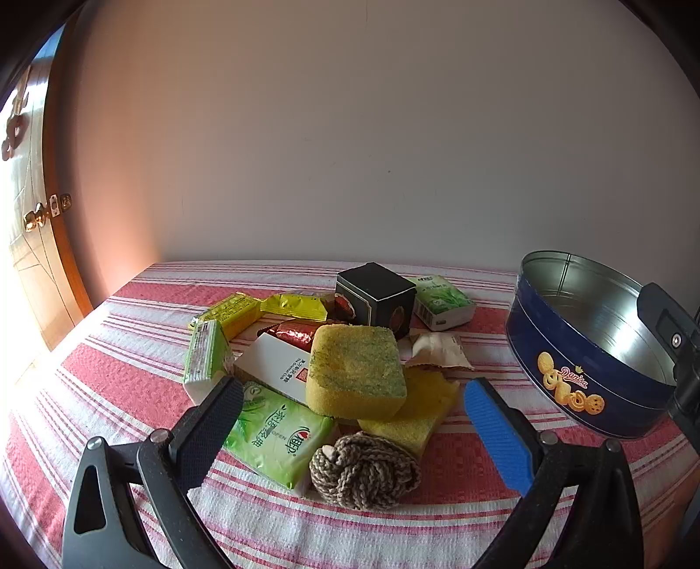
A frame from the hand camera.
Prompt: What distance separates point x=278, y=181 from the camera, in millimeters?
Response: 394 mm.

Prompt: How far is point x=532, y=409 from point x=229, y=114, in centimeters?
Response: 55.7 cm.

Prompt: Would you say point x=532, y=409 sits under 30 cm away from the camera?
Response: Yes.

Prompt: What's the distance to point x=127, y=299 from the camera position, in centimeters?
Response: 33.5 cm.

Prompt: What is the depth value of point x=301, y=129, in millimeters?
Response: 343 mm.

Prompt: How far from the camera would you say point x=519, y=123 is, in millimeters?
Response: 276 mm.

